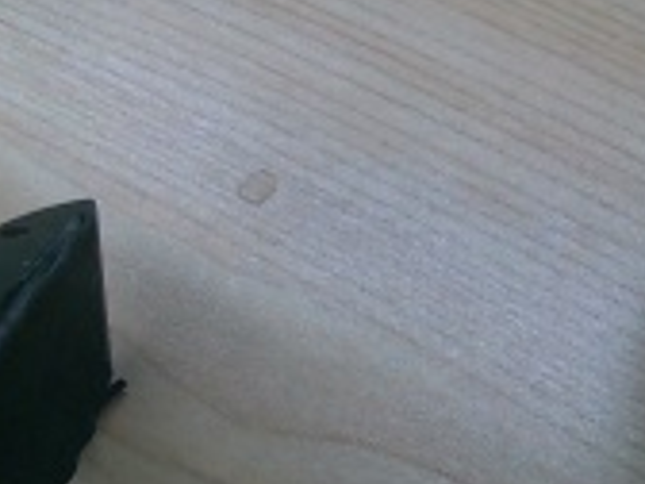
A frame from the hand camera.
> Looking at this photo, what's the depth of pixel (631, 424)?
about 0.10 m
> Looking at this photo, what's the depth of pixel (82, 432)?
about 0.09 m
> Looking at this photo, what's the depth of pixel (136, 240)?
about 0.11 m
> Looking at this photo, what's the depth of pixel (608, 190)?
about 0.11 m
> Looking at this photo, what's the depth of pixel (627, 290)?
about 0.11 m
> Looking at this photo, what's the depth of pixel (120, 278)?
about 0.11 m
